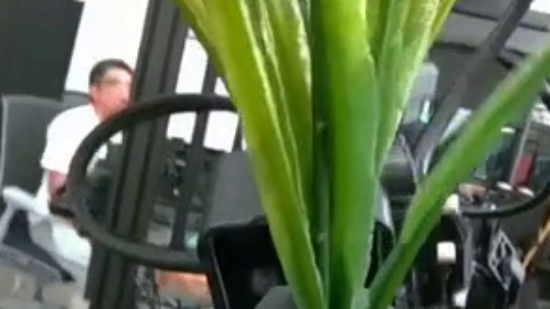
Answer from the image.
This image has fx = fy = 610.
sensor-to-point column 93, row 29 distance ... 3867 millimetres
estimated depth of point column 255, row 119 ... 87 millimetres
point column 187, row 34 distance from lens ... 577 millimetres
viewer distance to point column 343, row 147 ... 90 millimetres
straight-line distance point column 343, row 147 to point column 81, row 2 ... 4078 millimetres
estimated depth of point column 281, row 70 ... 90 millimetres
